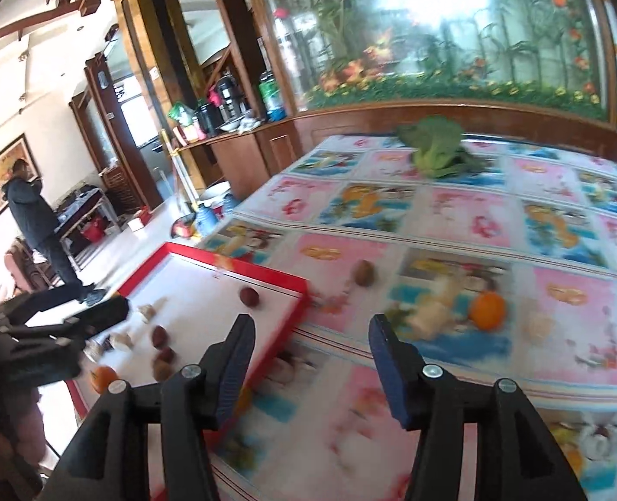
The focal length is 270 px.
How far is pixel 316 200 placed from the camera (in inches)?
16.83

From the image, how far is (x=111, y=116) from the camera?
2.420m

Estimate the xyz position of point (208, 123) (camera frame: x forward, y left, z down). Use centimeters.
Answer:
(150.3, 65.2, -82.1)

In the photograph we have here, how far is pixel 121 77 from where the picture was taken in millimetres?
3195

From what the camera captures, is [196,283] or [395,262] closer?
[395,262]

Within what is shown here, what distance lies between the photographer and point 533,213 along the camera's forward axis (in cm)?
26.0

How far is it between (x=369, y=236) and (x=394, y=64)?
1152 mm

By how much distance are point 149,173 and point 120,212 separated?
37.82 inches

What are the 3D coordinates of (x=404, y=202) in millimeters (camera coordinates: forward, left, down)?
(358, -136, -68)

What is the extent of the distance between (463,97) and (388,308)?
1.192m

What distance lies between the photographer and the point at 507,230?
0.254 metres

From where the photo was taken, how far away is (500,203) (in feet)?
0.971

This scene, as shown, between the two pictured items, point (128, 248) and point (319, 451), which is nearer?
point (319, 451)

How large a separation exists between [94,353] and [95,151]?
15.395 feet

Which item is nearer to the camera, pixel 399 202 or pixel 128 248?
pixel 399 202

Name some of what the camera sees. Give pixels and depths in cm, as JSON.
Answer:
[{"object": "table", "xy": [445, 218], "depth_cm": 30.6}]

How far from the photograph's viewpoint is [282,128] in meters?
1.406

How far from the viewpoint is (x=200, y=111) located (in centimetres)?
145.2
